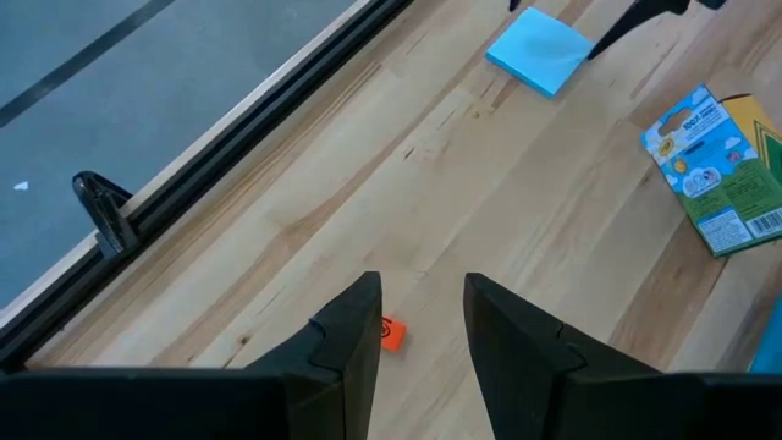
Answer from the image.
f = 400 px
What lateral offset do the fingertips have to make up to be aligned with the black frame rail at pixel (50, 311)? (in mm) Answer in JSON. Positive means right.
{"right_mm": -270}
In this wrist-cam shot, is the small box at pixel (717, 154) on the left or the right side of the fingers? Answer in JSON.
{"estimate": "right"}
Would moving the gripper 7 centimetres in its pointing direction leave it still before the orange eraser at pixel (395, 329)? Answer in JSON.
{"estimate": true}
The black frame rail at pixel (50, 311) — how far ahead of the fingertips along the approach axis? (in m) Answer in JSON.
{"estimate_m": 0.157}
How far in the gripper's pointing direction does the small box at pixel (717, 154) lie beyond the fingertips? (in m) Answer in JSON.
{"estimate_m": 0.197}
